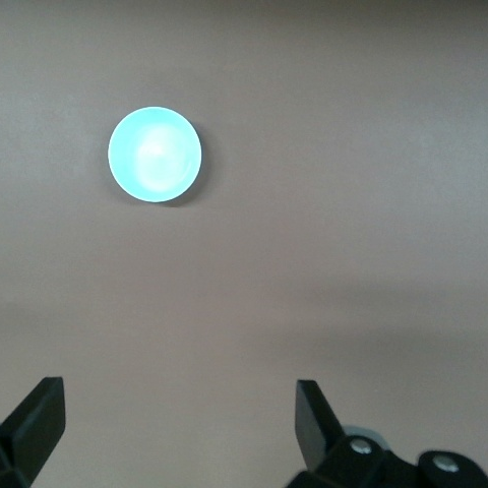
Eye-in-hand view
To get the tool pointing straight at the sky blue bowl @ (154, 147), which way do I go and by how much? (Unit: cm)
left: 6.2 cm, up: 14.9 cm
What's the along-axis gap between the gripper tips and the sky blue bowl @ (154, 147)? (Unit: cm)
39.5 cm
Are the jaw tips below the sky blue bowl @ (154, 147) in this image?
yes
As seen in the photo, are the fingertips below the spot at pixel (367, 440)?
no
